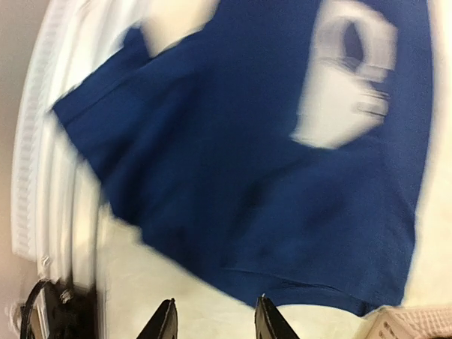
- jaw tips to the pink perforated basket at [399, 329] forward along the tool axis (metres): 0.057
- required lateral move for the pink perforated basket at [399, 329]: right
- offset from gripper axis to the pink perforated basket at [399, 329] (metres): right by 0.228, down by 0.172
